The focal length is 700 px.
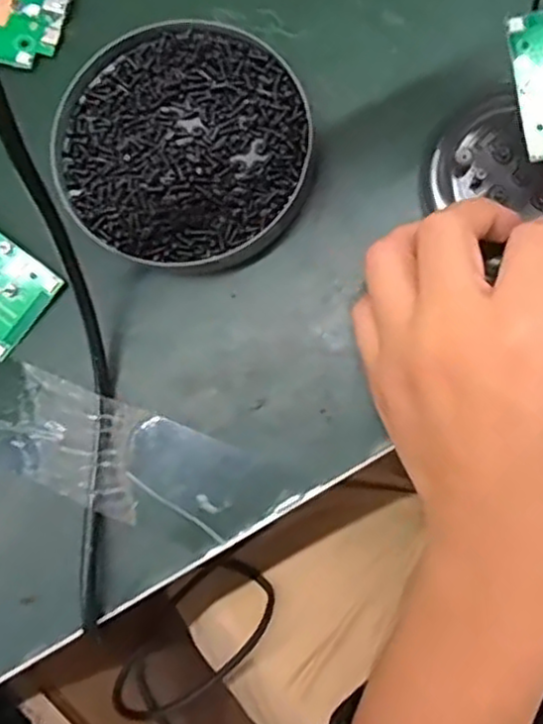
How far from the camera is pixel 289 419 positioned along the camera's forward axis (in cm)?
31.2

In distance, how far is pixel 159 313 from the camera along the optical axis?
1.065 ft

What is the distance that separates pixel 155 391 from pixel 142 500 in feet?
0.15

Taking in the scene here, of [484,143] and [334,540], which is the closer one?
[484,143]

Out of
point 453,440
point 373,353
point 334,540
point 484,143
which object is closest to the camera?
point 453,440

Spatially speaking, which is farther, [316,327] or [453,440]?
[316,327]

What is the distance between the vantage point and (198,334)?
1.046ft

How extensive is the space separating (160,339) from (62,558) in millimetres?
97

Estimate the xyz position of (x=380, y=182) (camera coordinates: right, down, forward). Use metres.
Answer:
(0.051, -0.083, 0.312)

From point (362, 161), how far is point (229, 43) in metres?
0.08

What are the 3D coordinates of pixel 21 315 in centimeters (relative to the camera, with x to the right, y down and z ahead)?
(-11.0, -2.3, 32.7)

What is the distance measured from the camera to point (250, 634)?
46.1cm

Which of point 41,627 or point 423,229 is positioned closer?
point 423,229

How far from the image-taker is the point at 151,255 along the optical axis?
0.30m

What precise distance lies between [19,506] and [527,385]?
0.714 ft

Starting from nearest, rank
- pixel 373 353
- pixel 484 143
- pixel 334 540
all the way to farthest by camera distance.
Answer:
1. pixel 373 353
2. pixel 484 143
3. pixel 334 540

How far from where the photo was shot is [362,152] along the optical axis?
0.32 m

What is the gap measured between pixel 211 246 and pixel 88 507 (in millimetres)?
119

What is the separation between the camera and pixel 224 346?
316 mm

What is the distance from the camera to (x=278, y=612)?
18.36 inches

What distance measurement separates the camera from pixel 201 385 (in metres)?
0.32

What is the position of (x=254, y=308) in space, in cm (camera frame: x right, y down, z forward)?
(-0.7, -2.5, 31.5)

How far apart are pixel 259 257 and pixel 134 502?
118 mm
